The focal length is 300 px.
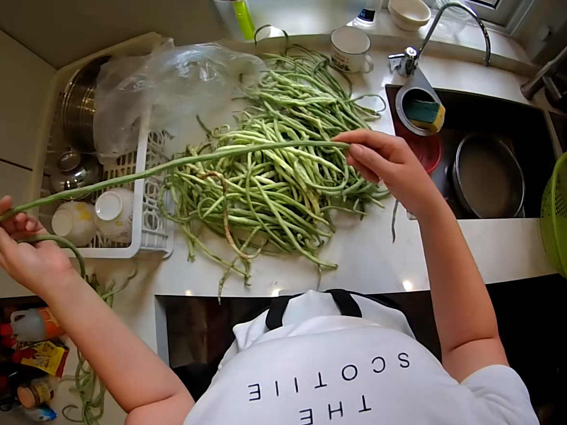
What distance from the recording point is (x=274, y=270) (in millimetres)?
587

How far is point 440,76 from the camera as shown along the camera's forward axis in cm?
62.5

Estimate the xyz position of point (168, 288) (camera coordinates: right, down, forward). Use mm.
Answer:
(-251, 167, 600)

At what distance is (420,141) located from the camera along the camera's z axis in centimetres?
80.4

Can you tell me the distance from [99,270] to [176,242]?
23.2 cm

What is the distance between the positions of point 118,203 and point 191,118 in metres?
0.29

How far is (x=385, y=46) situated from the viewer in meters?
0.65

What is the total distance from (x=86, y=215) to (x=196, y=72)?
1.307 ft

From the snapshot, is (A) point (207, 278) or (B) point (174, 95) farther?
(A) point (207, 278)

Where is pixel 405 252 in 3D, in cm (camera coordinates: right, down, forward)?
(25.8, 7.7, 57.7)

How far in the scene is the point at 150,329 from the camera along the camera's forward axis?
59.0 centimetres

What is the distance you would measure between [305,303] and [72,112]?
0.70 meters

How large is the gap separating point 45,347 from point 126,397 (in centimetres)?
53.8

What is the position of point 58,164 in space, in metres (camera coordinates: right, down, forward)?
(-0.518, -0.127, 0.539)

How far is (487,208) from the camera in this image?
69.0 centimetres

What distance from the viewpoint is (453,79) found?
0.63 metres

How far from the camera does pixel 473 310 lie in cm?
31.5

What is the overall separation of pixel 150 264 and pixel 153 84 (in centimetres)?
38.8

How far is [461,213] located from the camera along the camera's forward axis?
789 mm
